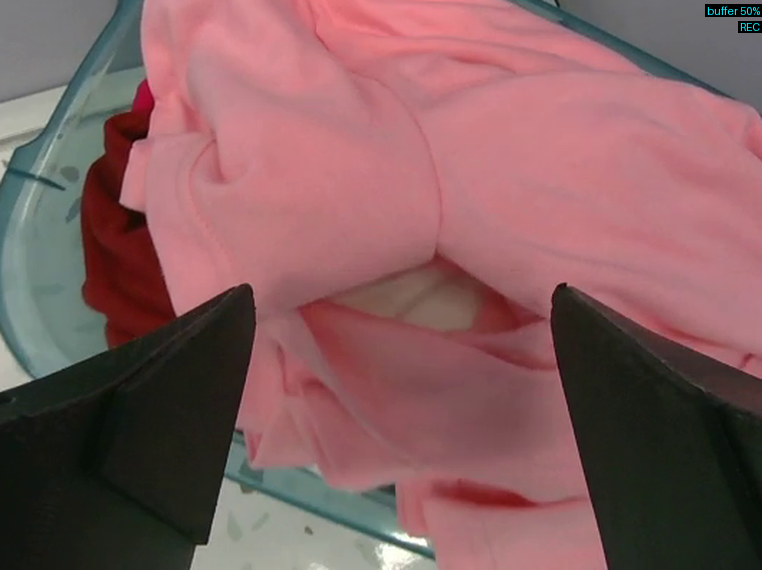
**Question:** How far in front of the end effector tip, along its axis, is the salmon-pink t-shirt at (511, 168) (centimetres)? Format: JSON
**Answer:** {"answer_cm": 5.7}

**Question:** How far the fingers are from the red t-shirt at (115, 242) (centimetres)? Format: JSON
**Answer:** {"answer_cm": 14.1}

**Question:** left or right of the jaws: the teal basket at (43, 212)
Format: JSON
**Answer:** {"answer": "left"}

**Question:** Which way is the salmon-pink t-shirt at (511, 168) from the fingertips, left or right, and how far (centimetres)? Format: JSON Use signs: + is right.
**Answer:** {"right_cm": 3.6}

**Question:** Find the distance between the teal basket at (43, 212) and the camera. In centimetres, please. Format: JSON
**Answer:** {"answer_cm": 23.0}

